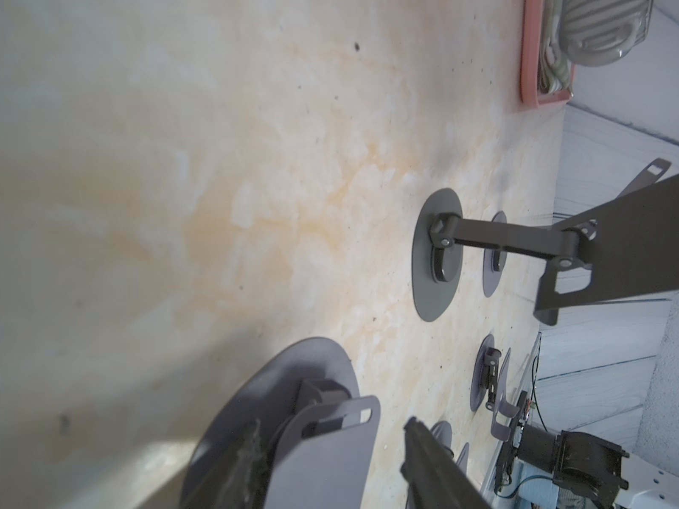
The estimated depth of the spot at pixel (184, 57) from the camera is 2.7 in.
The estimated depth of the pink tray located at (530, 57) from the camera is 11.4 in.
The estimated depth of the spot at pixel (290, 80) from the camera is 3.6 in.
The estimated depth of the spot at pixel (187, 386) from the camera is 2.9 in.
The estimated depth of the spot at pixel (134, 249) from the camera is 2.5 in.
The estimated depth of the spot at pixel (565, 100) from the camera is 17.7 in.
